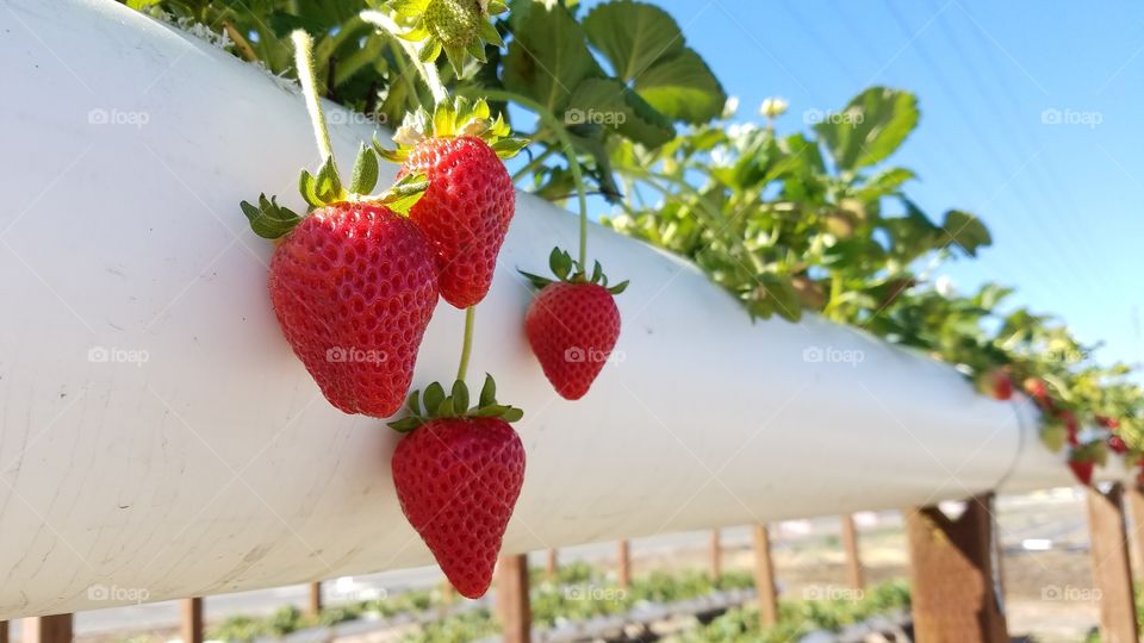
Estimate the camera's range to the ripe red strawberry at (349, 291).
22.0 cm

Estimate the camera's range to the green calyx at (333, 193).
22.6 cm

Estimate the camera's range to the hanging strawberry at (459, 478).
24.9 cm

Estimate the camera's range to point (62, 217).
20.5 cm

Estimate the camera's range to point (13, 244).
19.9 cm

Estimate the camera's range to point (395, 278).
22.0 cm

